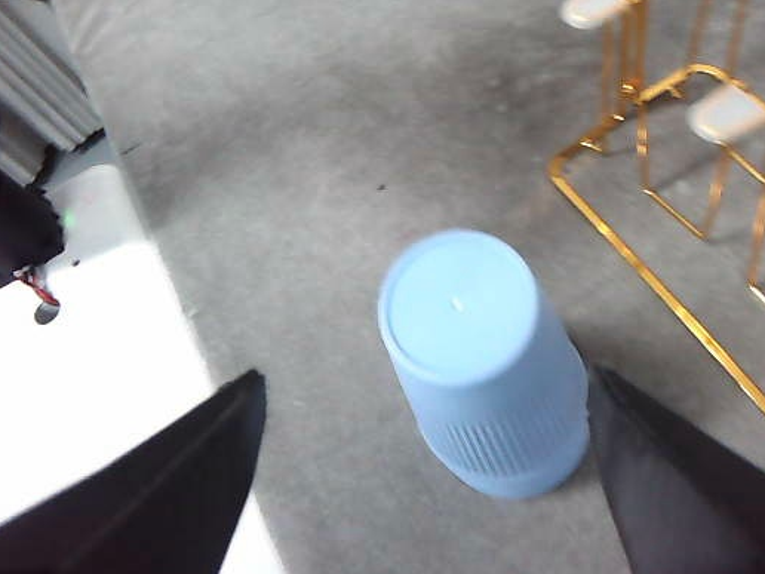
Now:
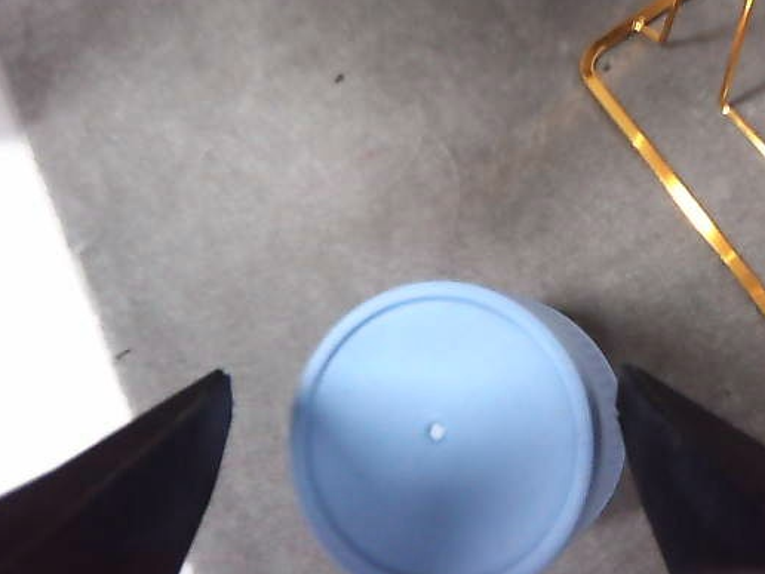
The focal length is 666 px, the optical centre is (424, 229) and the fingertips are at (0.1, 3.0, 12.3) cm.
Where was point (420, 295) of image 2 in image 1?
[439, 242]
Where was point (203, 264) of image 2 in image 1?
[284, 318]
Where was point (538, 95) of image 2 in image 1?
[521, 191]
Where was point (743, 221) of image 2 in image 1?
[668, 266]
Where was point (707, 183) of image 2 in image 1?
[642, 242]
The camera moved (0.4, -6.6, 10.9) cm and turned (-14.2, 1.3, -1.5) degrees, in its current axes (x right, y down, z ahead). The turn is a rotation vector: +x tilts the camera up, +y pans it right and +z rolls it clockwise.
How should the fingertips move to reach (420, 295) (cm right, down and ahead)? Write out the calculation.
Same point in image 1: (439, 242)
Lens distortion: small
With the camera's turn undone = (439, 242) rotated by (14.2, -1.3, 1.5) degrees = (426, 74)
Shift in y = 74 - 295 = -221 px
Pixels from centre = 74 - 229 = -155 px
Depth = (focal length × move down - pixels from centre × move ahead) / shift = (666 × (-6.6) - (-155) × 10.9) / (-221) = (-4395.6 - (-1689.5)) / (-221) = -2706.1 / (-221) = 12.2 cm
Right of the camera = (x - centre x) × depth / focal length = (420 - 424) × 12.2 / 666 = -0.1 cm
Down from the camera = (y - centre y) × depth / focal length = (295 - 229) × 12.2 / 666 = 1.2 cm
From the fingertips = (right, down, depth) - fingertips = (-0.1, 1.2, 12.2) - (0.1, 3.0, 12.3) = (-0.2, -1.8, -0.1) cm
Between the fingers? maybe
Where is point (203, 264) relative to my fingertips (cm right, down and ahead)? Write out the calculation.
Same point in image 1: (284, 318)
Lens distortion: small
With the camera's turn undone = (284, 318) rotated by (14.2, -1.3, 1.5) degrees = (268, 148)
Shift in y = 148 - 264 = -116 px
Pixels from centre = 148 - 229 = -81 px
Depth = (focal length × move down - pixels from centre × move ahead) / shift = (666 × (-6.6) - (-81) × 10.9) / (-116) = (-4395.6 - (-882.9)) / (-116) = -3512.7 / (-116) = 30.3 cm
Right of the camera = (x - centre x) × depth / focal length = (203 - 424) × 30.3 / 666 = -10.1 cm
Down from the camera = (y - centre y) × depth / focal length = (264 - 229) × 30.3 / 666 = 1.6 cm
From the fingertips = (right, down, depth) - fingertips = (-10.1, 1.6, 30.3) - (0.1, 3.0, 12.3) = (-10.2, -1.4, 18.0) cm
Between the fingers? no
